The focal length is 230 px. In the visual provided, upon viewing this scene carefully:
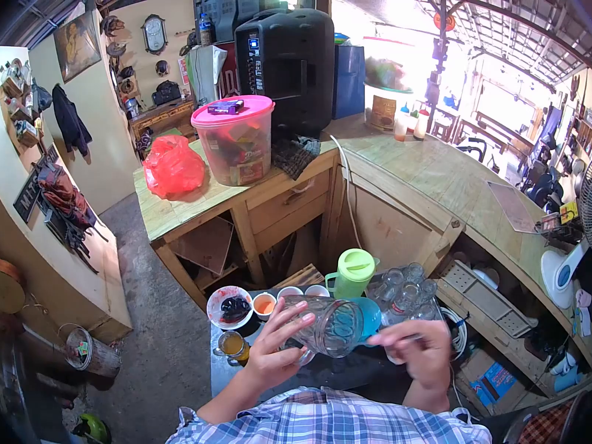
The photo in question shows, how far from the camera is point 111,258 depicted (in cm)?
167.8

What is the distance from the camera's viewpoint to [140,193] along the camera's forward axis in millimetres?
739

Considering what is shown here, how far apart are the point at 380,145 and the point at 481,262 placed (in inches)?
28.39

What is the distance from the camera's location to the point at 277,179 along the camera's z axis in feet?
2.575

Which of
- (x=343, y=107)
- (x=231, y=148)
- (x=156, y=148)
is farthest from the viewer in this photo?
(x=343, y=107)

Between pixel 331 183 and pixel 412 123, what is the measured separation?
1.690ft

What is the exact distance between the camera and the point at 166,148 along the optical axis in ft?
2.464

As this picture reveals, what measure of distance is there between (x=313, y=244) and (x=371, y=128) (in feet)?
2.508

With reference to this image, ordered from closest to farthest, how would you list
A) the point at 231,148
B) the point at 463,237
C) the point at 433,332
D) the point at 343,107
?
the point at 433,332 < the point at 231,148 < the point at 463,237 < the point at 343,107

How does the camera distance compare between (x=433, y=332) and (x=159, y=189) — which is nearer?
(x=433, y=332)

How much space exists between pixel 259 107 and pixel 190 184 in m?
0.356

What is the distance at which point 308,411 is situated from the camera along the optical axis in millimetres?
240

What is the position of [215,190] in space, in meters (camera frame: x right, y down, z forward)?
(-0.267, -0.104, 0.718)

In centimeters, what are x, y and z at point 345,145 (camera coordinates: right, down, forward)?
(20.9, -32.3, 90.9)

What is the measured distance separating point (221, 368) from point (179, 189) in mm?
620

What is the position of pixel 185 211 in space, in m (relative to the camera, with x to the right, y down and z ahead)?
(-0.341, -0.031, 0.648)

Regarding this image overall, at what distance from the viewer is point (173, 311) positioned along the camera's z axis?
4.898 ft

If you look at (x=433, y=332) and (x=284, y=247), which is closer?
(x=433, y=332)

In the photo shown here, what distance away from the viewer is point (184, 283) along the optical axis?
72.9 centimetres

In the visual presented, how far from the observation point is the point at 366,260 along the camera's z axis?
633 mm

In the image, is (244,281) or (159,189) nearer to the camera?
(159,189)

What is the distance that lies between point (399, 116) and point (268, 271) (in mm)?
1027

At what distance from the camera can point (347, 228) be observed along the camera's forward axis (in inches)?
45.28
